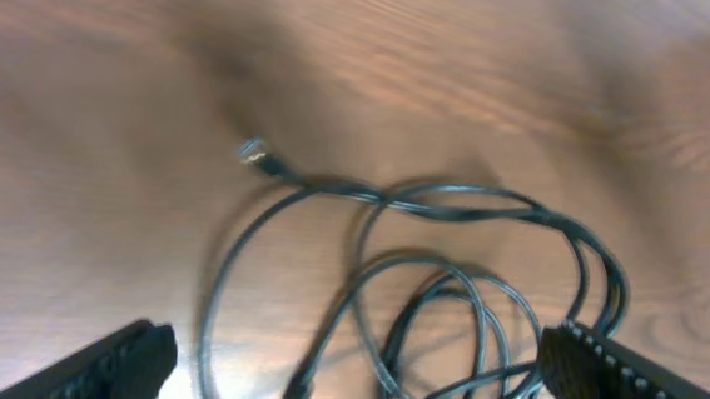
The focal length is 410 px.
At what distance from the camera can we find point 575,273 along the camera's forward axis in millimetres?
400

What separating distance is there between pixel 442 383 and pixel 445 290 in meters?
0.072

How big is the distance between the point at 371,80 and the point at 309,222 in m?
0.126

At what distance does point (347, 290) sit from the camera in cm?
29.3

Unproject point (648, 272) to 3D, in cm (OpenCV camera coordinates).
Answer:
(33.3, 8.3, 45.3)

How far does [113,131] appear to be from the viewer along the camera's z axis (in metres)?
0.242

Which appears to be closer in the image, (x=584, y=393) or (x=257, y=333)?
(x=584, y=393)

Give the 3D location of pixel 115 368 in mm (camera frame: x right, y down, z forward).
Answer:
(-46, 33, 79)

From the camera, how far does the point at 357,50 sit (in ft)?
1.068

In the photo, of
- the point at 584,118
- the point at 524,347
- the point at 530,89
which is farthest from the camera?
the point at 584,118

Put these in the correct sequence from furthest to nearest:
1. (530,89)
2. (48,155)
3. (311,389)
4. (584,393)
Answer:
(530,89), (311,389), (48,155), (584,393)

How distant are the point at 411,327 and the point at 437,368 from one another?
41 mm

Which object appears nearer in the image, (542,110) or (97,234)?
(97,234)

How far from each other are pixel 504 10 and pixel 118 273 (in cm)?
41.1

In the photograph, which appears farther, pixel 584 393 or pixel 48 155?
pixel 48 155

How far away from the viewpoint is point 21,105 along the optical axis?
0.225 m

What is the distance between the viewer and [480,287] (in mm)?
346

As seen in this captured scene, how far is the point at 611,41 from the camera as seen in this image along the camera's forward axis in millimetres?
488

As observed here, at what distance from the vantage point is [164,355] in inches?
3.86

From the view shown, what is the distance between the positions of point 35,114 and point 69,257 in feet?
0.269

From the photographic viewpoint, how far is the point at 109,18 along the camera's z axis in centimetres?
25.0

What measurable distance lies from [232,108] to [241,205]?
2.62 inches

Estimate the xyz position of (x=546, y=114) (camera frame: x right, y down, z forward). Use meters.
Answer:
(0.197, -0.088, 0.415)
